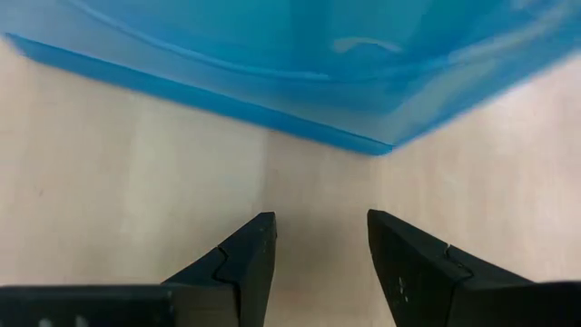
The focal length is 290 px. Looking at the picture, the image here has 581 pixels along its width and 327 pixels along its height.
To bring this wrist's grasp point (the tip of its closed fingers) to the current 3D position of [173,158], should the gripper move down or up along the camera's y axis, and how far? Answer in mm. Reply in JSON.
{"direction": "up", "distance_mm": 22}

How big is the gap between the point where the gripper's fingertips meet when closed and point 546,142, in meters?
0.101

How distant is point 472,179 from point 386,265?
51 mm

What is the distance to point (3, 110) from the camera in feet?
0.276

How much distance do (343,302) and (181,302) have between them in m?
0.073

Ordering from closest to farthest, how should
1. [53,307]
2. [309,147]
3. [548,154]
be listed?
[53,307]
[309,147]
[548,154]

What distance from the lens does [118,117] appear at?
0.090 m

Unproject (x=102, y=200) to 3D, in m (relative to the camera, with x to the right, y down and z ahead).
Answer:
(-0.056, 0.010, 0.086)

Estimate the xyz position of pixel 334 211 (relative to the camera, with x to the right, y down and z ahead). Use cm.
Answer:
(1.4, 1.5, 10.0)

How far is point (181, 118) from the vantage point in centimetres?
9.3

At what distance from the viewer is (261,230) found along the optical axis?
8.6 cm

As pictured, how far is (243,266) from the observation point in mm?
66

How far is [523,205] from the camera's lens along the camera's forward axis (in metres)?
0.114

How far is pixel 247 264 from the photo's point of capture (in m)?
0.067

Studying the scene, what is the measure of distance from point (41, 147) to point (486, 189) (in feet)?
0.496

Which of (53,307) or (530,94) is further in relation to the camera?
(530,94)

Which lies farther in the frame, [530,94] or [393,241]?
[530,94]

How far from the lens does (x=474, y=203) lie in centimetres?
10.8

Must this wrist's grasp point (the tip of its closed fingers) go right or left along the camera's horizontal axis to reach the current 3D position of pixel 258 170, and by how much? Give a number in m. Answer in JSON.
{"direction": "left", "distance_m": 0.021}

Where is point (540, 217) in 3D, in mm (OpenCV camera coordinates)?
(99, 20, 117)

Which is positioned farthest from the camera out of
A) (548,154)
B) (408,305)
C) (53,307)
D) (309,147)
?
(548,154)

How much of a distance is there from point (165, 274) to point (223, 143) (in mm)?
44

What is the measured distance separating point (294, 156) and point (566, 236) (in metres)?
0.113

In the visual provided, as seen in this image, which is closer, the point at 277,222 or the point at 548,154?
the point at 277,222

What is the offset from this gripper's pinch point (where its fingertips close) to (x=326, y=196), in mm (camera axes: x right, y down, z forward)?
(1, -9, -9)

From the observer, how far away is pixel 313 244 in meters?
0.097

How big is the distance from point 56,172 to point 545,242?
0.570 feet
